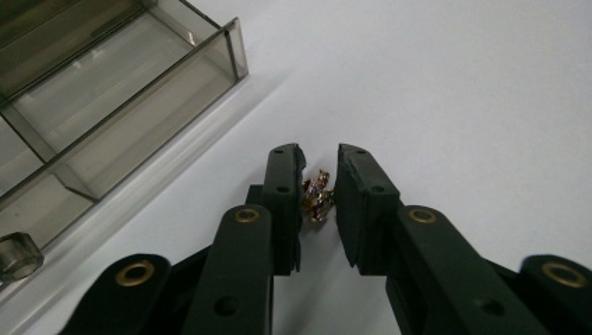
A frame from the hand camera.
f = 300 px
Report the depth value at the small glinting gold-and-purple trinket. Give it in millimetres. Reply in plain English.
The estimated depth of the small glinting gold-and-purple trinket from the camera is 96 millimeters.
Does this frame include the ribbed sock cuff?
No
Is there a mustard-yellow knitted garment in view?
No
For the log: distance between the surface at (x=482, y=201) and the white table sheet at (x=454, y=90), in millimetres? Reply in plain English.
Measured point to point, the surface at (x=482, y=201) and the white table sheet at (x=454, y=90) are 50 millimeters apart.
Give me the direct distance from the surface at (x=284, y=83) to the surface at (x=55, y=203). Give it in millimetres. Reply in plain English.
Straight-line distance, the surface at (x=284, y=83) to the surface at (x=55, y=203): 99 millimeters.
